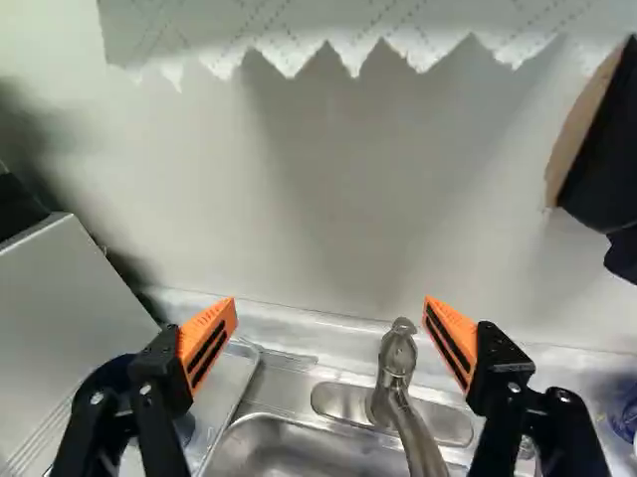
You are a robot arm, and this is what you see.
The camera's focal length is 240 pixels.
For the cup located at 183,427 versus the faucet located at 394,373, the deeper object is the cup.
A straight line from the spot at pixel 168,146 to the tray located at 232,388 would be 421 millimetres long.
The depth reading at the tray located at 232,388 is 442 millimetres.
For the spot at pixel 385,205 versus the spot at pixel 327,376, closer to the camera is the spot at pixel 385,205.
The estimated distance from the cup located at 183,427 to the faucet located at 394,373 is 337 millimetres.
